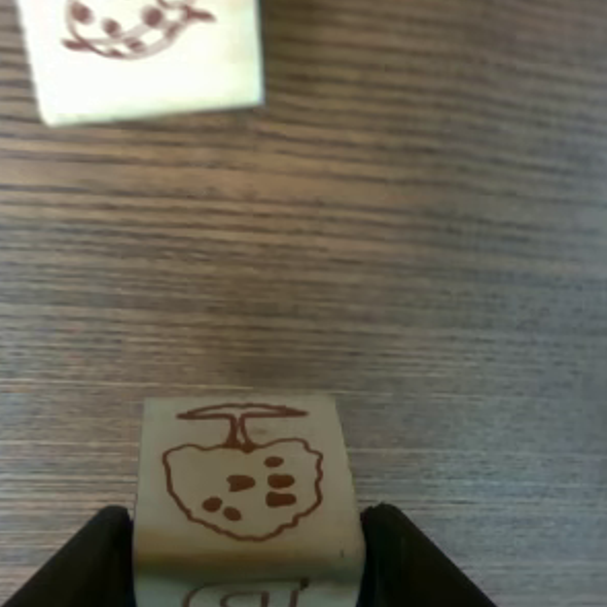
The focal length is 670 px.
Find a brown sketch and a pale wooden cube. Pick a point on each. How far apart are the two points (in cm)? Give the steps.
Brown sketch: at (250, 505), depth ≈ 9.0 cm
Pale wooden cube: at (250, 558), depth ≈ 8.5 cm
Difference in the image plane ≈ 0.5 cm
Depth difference = 9.0 - 8.5 = 0.5 cm
Straight-line distance = √(difference in the image plane² + depth difference²) = √(0.5² + 0.5²) = 0.7 cm
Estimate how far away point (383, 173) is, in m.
0.130
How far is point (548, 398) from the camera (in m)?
0.155
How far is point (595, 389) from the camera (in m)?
0.156
